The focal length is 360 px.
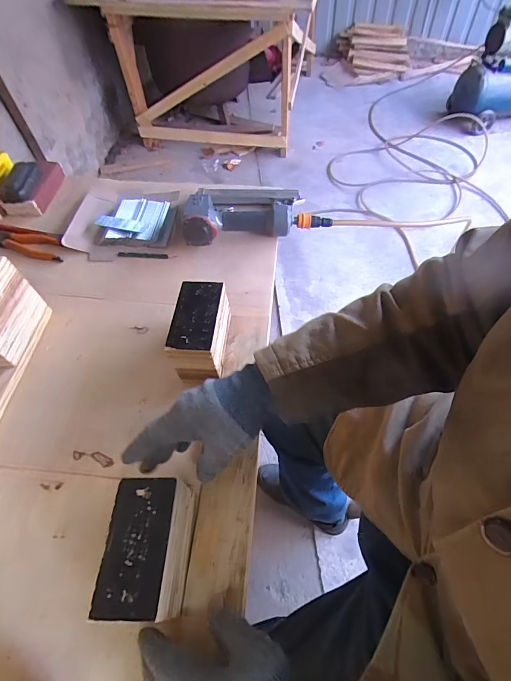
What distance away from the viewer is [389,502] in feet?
1.263

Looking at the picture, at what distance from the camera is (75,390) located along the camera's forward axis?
1.727ft

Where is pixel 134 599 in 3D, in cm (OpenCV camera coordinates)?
(-10.2, 22.0, 29.5)

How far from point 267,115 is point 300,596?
2246mm

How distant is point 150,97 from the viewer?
6.778 ft

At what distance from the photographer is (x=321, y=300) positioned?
1.370 meters

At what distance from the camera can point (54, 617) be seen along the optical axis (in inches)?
14.34

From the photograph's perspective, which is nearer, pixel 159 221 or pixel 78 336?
pixel 78 336

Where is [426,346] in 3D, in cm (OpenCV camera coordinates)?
(16.6, 0.6, 34.0)

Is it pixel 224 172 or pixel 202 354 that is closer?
pixel 202 354

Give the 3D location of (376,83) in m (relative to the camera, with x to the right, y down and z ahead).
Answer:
(0.681, -1.432, 2.072)

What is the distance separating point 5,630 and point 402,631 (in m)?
0.395

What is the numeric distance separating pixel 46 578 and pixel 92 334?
0.335 m

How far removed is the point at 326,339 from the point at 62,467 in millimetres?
371

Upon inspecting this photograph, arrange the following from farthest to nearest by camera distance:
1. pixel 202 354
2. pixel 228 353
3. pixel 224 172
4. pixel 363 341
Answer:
pixel 224 172, pixel 228 353, pixel 202 354, pixel 363 341

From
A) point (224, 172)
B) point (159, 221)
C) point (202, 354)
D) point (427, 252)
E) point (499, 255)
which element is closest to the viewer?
point (499, 255)

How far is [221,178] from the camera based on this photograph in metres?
1.811

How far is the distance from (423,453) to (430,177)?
166.4cm

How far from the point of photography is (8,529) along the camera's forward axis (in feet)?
1.365

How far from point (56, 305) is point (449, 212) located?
5.523ft

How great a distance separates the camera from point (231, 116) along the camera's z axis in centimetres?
197.9

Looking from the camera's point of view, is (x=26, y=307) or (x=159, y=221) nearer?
(x=26, y=307)

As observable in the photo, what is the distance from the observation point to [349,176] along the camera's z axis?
1.715 m
